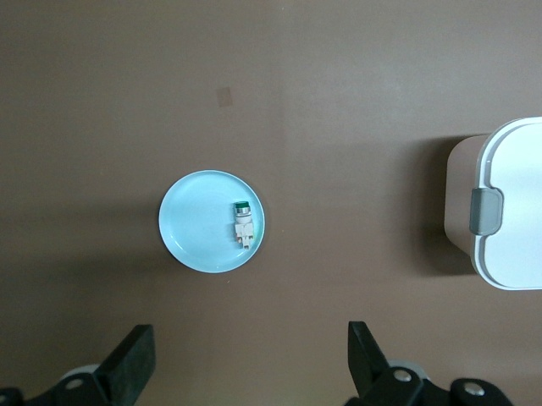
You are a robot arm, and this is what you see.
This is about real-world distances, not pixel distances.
What's the as-the-crow-flies distance from the spot at (x=197, y=301) to the spot at (x=306, y=199)?
Approx. 28.0 centimeters

Distance, the spot at (x=152, y=74) to the spot at (x=360, y=141)?
Approx. 36.8 centimeters

Along the viewing direction, how far away is the spot at (x=127, y=231)?
Approx. 59.0 centimeters

